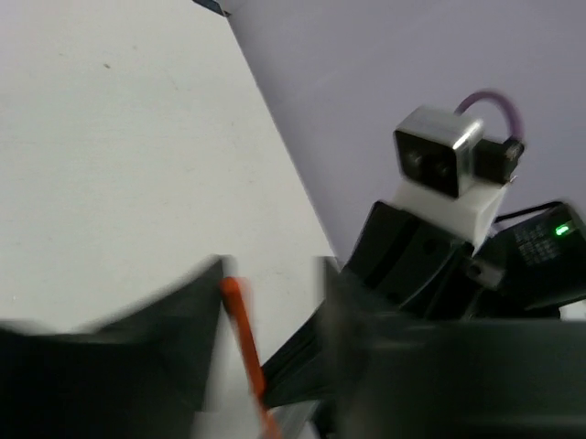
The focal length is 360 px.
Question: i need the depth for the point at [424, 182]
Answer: 21.0 cm

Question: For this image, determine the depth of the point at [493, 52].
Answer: 63.9 cm

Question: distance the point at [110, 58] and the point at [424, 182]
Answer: 41.7 cm

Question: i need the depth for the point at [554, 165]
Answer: 63.5 cm

